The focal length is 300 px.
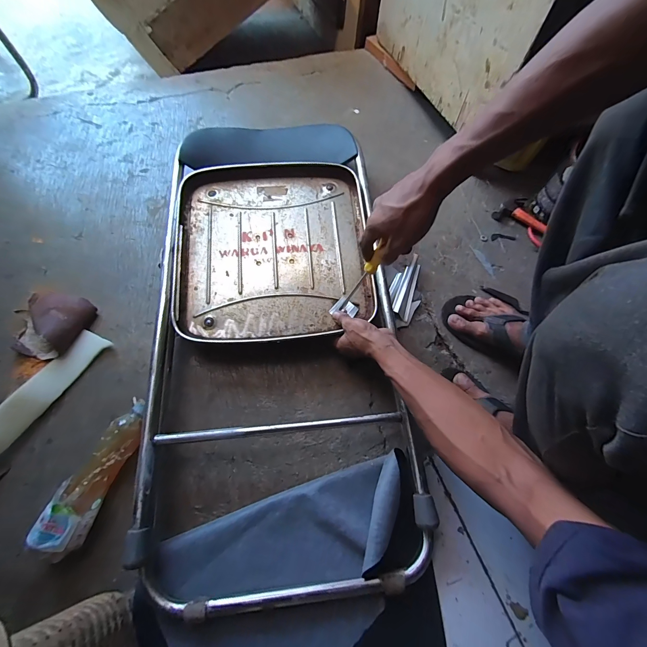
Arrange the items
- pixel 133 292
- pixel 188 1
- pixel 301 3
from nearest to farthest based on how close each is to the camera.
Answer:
pixel 133 292
pixel 188 1
pixel 301 3

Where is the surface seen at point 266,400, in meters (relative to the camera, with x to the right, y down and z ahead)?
(-0.103, 0.140, 0.551)

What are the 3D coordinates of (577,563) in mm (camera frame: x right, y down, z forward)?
(177, 168, 212)

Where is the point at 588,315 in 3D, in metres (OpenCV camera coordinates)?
(0.170, -0.005, 0.195)

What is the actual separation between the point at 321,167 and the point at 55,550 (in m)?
0.78

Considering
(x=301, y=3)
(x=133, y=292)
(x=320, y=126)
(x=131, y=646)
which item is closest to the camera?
(x=131, y=646)

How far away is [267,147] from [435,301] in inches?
21.57

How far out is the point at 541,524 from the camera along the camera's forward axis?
25.8 cm

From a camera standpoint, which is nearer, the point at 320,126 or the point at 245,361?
the point at 245,361

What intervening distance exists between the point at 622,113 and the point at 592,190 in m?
0.08

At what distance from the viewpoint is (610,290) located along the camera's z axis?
0.626 feet

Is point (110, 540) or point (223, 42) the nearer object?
point (110, 540)

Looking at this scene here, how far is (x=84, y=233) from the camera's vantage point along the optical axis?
67.2 cm

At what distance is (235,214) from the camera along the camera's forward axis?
0.63 m

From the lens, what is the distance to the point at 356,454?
20.58 inches

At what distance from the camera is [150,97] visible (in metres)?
0.85

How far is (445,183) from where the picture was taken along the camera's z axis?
12.19 inches

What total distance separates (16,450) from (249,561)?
0.42m

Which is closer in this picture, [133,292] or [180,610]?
[180,610]

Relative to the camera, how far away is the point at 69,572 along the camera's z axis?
42.6 centimetres

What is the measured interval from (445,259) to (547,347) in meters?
0.51

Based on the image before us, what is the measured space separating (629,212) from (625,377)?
22.7 centimetres

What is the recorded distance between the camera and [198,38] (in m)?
1.02
